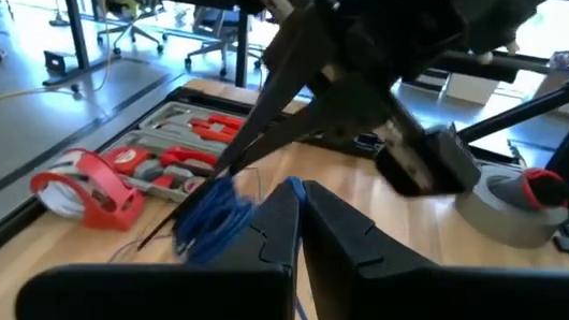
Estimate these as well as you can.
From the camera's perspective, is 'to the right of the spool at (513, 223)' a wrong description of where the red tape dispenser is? yes
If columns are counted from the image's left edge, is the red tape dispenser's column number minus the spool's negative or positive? negative
